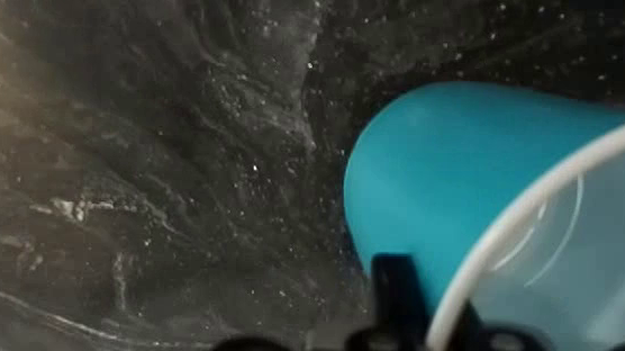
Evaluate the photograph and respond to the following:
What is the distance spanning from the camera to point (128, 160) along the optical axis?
42.2 centimetres

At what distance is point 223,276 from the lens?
453 mm

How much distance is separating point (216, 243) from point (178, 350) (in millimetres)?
117

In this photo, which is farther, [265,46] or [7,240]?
[7,240]

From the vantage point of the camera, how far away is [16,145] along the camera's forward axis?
17.83 inches

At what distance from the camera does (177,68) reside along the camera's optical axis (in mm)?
370

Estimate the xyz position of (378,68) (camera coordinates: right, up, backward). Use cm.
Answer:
(2.5, 4.2, -32.9)

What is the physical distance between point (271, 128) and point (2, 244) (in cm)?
24.8

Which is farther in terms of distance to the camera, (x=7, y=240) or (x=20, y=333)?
(x=20, y=333)

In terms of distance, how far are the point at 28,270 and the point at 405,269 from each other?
1.400 ft

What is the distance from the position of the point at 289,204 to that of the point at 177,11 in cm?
10.5

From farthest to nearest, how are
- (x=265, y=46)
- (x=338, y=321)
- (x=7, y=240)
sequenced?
(x=7, y=240), (x=338, y=321), (x=265, y=46)

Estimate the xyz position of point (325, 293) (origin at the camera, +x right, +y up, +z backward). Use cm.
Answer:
(0.6, -6.1, -42.5)

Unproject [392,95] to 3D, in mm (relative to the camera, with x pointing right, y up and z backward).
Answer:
(31, 32, -333)

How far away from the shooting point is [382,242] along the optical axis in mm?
185

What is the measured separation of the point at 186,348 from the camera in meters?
0.514

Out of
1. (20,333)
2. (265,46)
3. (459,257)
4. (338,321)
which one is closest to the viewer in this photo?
(459,257)

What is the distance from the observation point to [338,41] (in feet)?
1.075

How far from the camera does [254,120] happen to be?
372 mm

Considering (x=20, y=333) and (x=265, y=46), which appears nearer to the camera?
(x=265, y=46)

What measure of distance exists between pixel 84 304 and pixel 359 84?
0.930ft

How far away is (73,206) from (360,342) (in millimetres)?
369

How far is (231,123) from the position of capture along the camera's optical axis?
14.90 inches
